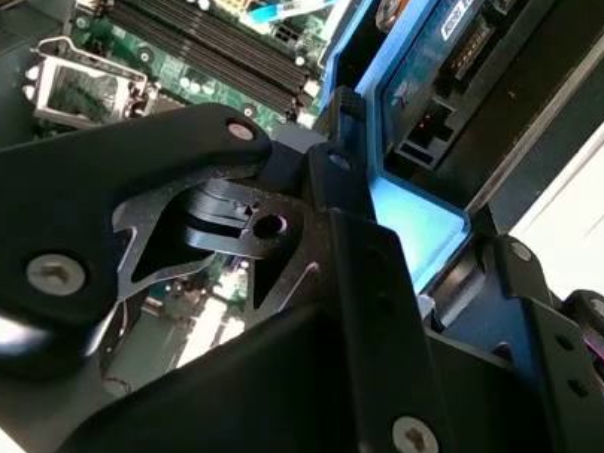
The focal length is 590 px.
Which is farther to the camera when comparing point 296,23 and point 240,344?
point 296,23

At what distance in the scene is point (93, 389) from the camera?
0.071m

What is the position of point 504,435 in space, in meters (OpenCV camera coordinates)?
(0.028, 0.029, 0.079)

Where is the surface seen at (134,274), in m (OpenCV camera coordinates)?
(-0.027, 0.008, 0.101)

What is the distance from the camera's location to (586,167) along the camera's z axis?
39.6 cm

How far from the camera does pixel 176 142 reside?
0.326 feet

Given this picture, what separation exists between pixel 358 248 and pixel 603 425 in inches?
1.67

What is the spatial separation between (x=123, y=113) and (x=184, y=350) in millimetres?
178

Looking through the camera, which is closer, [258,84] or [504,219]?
[504,219]

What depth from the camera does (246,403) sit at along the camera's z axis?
6.8 cm

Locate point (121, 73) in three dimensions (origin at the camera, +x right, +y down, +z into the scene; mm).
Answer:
(-119, -102, 400)

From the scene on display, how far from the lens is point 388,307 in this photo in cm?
8.1

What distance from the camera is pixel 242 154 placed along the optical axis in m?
0.105

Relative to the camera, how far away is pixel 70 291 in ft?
0.229

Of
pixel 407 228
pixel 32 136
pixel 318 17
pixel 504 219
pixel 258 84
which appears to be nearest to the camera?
pixel 407 228

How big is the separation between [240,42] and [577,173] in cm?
24.8

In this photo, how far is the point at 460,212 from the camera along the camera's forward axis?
5.15 inches

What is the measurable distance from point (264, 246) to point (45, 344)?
50 mm

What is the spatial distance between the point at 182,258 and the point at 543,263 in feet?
1.304

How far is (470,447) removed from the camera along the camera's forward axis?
0.246ft

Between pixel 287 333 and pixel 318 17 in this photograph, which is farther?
pixel 318 17

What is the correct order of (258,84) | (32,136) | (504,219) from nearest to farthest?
(504,219)
(258,84)
(32,136)

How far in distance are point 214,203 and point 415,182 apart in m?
0.059
